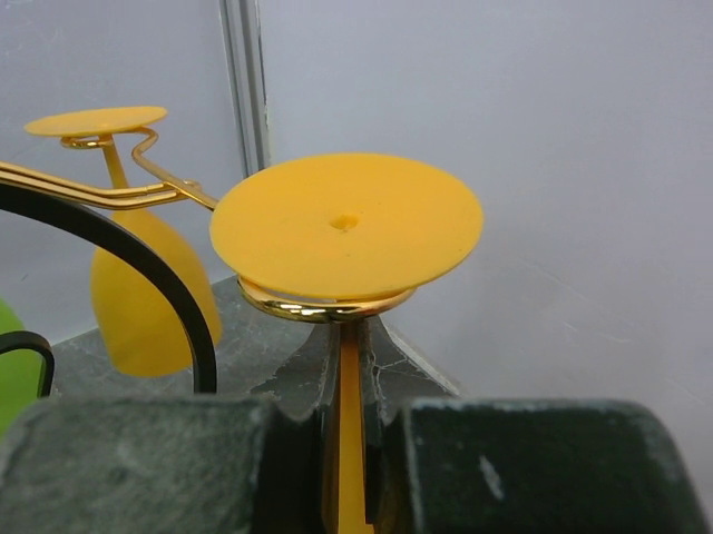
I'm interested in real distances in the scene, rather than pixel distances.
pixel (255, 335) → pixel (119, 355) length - 0.178 metres
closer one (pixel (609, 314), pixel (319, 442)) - pixel (319, 442)
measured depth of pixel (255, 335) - 0.465 metres
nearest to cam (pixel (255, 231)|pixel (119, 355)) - pixel (255, 231)
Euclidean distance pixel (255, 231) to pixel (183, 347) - 0.221 metres
